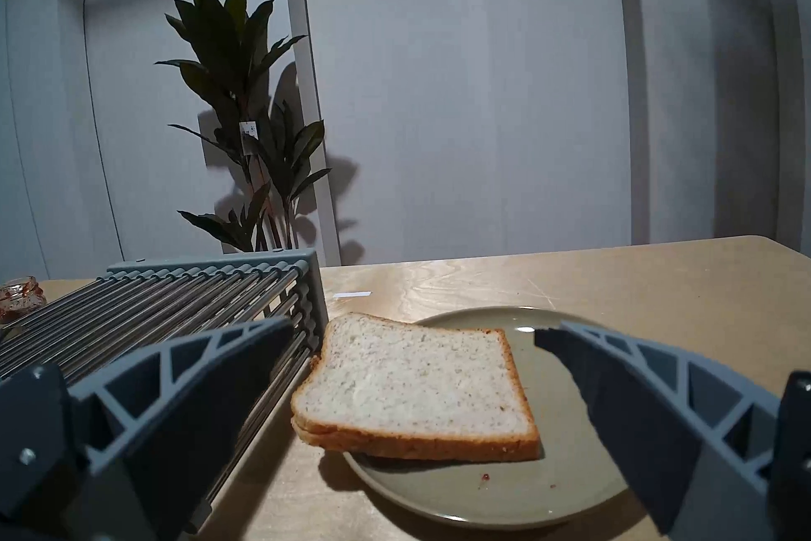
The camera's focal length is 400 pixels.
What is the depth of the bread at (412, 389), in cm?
23.0
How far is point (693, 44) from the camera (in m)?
1.598
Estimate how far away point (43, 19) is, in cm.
167.9
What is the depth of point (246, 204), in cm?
176.0
